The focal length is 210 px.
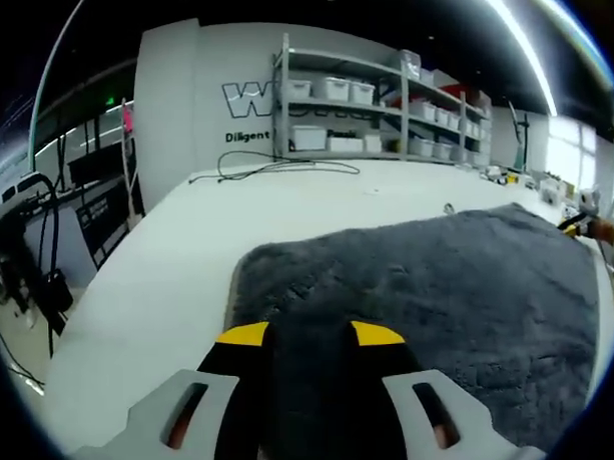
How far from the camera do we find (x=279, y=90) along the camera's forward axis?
2065 mm

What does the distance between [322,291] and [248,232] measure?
14.9cm

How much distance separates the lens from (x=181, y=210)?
347 millimetres

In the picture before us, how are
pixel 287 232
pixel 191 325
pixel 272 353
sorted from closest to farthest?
pixel 272 353, pixel 191 325, pixel 287 232

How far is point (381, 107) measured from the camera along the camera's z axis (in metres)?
1.988

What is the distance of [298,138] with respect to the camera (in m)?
2.170

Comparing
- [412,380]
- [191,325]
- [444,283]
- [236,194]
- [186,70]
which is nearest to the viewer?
[412,380]

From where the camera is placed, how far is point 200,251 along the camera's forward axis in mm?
215

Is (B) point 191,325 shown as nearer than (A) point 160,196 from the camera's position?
Yes

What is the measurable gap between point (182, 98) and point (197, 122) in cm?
38.0

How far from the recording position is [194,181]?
0.609m

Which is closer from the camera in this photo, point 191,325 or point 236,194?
point 191,325

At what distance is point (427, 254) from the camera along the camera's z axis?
0.190 m

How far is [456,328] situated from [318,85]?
2.390 metres

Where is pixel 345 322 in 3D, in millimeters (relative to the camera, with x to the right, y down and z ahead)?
(23, 57, 119)

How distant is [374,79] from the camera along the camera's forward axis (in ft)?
7.688

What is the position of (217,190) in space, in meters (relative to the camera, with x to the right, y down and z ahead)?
(-0.215, -0.095, 0.471)

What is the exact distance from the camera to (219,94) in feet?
6.537

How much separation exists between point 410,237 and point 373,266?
0.085 meters

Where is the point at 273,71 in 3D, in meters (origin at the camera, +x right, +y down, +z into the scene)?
(-0.415, -1.987, 2.074)

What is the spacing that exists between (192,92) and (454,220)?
2.668 metres

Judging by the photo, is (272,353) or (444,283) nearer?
(272,353)

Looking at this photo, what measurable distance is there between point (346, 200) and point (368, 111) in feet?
9.328
